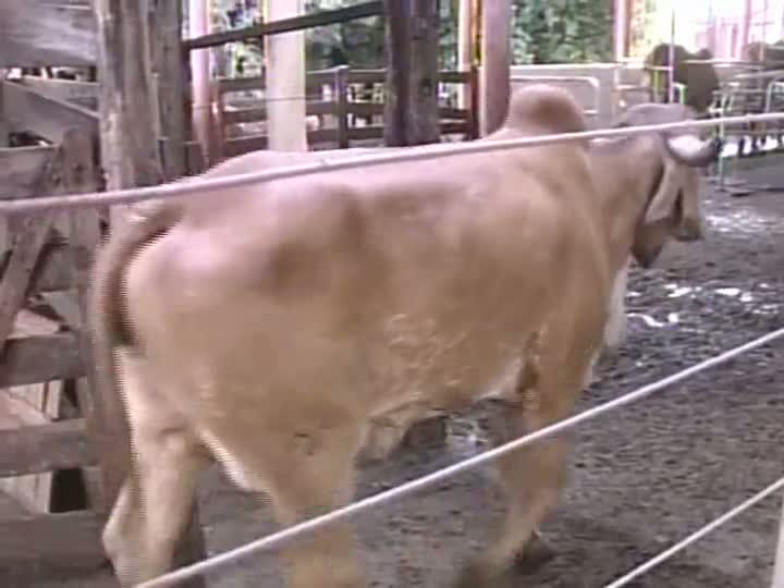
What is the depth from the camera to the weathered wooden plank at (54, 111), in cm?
315.0
